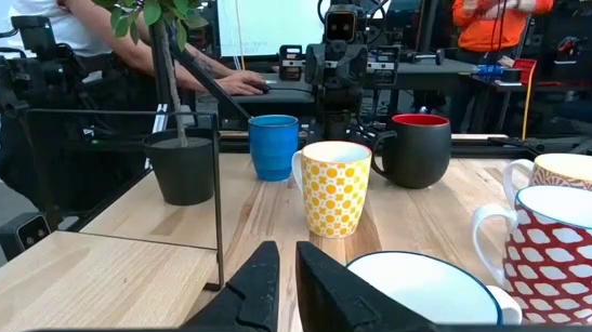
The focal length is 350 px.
Input: Filling the blank in 'the yellow-dotted mug located at x=330, y=163 is to the ___ of the handle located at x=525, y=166', which word makes it true, left or right?
Output: Left.
Input: Along the camera's left-right direction, which way would the yellow-dotted mug located at x=330, y=163 have to move to get farther from the handle: left or right?
Output: Left.
Input: Which is nearer to bumping into the top border of the picture: the red-and-white patterned mug located at x=547, y=274 or the yellow-dotted mug located at x=330, y=163?
Output: The yellow-dotted mug.
Input: To hold on to the red-and-white patterned mug located at x=547, y=274 with a single half-width crop, which side should I cut away, right or left?
Output: Left.
Input: Swiping the red-and-white patterned mug located at x=547, y=274 away from the gripper: right or left, from the camera's view?
Output: Right.
